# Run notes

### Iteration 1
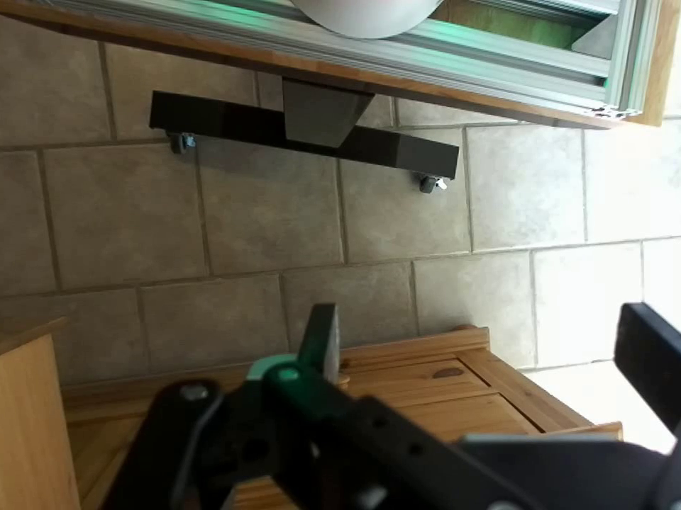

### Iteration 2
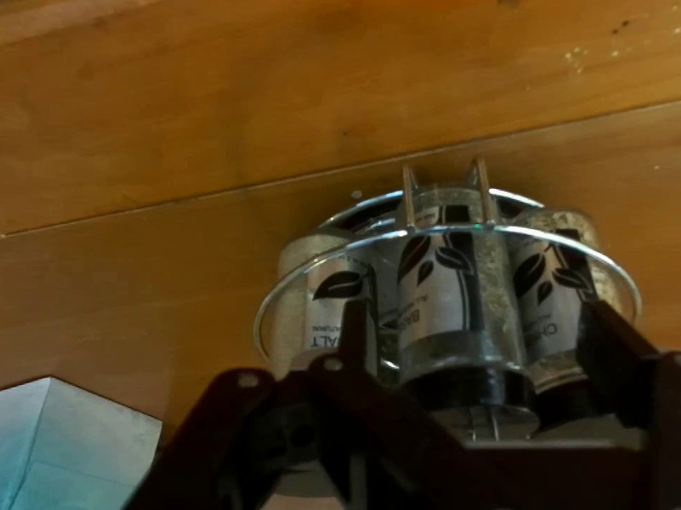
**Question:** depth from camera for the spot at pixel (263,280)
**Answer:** 1 ft from the camera.

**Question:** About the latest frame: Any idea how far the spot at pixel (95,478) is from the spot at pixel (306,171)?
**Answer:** That's roughly 1 ft.

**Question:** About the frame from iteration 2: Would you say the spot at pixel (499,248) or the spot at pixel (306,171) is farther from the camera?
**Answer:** That's the spot at pixel (306,171).

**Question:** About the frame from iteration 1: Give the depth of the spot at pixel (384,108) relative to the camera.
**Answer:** That's 4 ft.

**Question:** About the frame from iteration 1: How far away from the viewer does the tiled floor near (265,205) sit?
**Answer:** Looks like 4 ft.

